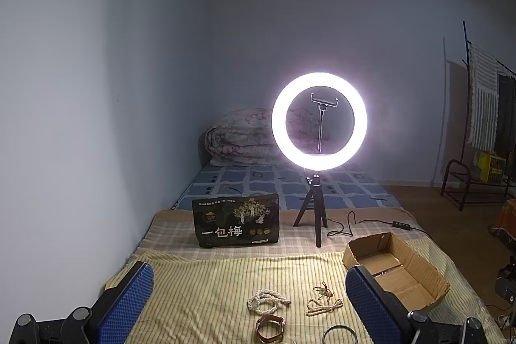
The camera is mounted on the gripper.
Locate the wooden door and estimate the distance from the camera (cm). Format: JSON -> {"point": null, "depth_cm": null}
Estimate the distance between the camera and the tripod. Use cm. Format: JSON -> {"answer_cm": 65.6}
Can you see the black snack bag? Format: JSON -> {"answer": true}
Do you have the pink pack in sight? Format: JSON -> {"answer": false}
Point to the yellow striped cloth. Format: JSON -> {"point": [178, 338]}
